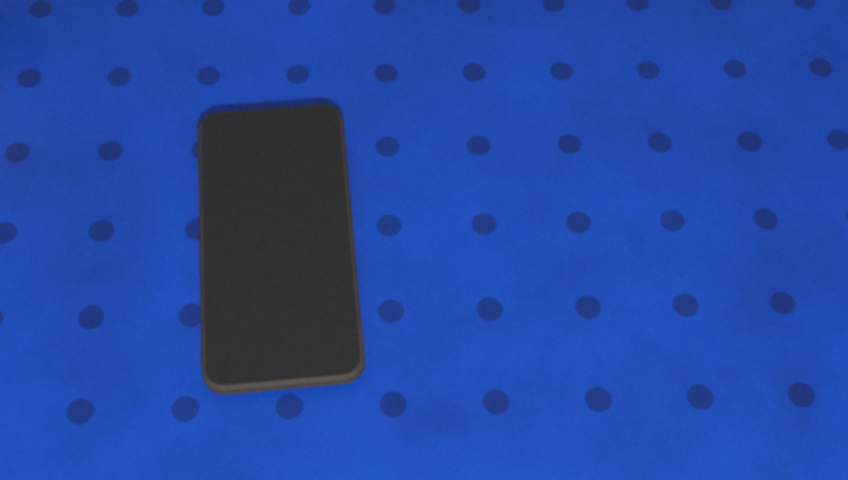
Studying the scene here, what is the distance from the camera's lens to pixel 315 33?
2.001ft

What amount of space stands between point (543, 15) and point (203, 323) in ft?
0.799

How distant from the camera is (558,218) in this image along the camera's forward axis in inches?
21.98

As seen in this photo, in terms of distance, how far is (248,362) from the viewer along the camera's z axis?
51.0cm

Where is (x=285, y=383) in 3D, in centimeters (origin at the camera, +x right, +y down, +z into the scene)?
(-5.9, 6.2, 50.6)

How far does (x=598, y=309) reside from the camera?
1.755 feet

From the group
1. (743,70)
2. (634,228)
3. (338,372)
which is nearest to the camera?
(338,372)

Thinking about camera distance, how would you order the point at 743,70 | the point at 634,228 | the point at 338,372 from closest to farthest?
the point at 338,372 → the point at 634,228 → the point at 743,70

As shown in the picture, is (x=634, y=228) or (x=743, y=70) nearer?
(x=634, y=228)

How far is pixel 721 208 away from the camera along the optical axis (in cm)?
56.3

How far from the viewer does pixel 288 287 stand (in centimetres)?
52.8

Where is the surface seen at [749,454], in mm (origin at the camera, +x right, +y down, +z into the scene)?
(138, 91, 503)

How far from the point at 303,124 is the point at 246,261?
0.079 m

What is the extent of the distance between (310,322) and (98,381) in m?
0.095

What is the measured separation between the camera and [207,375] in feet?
1.661

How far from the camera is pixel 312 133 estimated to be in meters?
0.569

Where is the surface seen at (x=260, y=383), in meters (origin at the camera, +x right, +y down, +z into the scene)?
(-0.070, 0.061, 0.505)

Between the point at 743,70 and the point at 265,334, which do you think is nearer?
the point at 265,334

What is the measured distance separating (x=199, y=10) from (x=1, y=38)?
0.101m

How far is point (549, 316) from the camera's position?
20.97 inches

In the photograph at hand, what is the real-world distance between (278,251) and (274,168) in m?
0.045

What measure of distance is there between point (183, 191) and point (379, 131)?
9.9 centimetres
